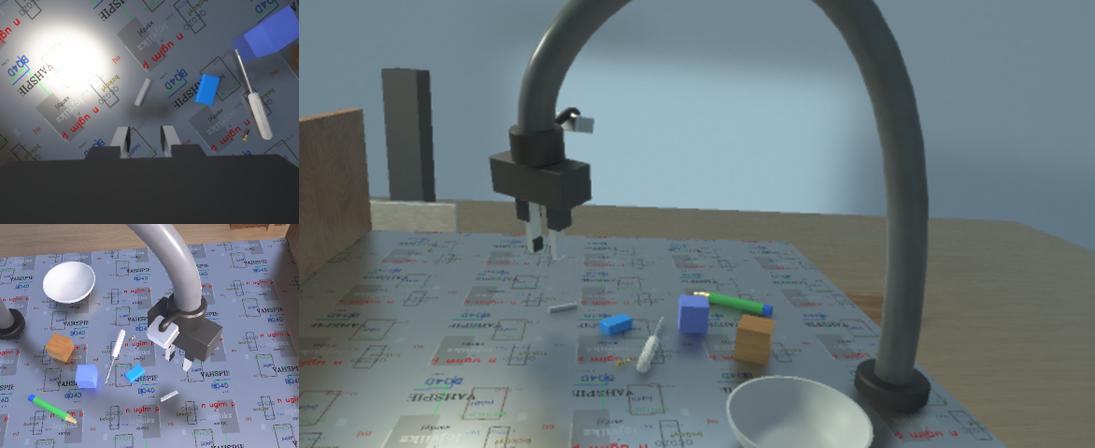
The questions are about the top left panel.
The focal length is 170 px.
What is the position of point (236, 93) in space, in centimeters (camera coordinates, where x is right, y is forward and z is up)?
(13.9, 26.7, 2.9)

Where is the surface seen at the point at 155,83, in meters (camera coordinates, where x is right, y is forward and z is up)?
(0.010, 0.264, 0.045)

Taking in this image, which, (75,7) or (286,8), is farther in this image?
(75,7)

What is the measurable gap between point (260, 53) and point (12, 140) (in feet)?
1.35

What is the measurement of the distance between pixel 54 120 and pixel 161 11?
0.24m

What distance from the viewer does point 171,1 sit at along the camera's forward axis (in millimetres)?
248

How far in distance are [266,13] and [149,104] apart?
22.1 cm

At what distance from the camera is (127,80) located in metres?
0.26

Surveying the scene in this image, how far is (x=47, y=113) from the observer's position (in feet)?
0.89

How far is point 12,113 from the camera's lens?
271mm

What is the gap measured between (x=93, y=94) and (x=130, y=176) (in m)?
0.22

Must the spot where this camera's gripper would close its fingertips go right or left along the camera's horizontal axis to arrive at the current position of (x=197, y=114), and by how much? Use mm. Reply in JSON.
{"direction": "right", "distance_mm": 81}

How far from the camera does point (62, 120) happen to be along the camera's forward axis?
27.2 centimetres

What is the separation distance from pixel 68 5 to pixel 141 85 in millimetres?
158

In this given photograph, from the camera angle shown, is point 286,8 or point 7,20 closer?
point 286,8

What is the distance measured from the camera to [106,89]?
10.46 inches

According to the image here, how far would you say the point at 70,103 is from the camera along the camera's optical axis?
0.881ft

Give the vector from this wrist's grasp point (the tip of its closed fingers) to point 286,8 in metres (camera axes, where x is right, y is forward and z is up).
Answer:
(0.177, 0.042, 0.152)

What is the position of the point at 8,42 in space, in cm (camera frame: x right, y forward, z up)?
(-21.4, 25.6, 10.6)

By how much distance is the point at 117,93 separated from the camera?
0.874 ft

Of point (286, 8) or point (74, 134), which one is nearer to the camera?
point (286, 8)

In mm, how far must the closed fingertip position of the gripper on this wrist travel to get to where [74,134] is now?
160

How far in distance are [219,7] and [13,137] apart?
383mm

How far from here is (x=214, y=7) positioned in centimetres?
25.0
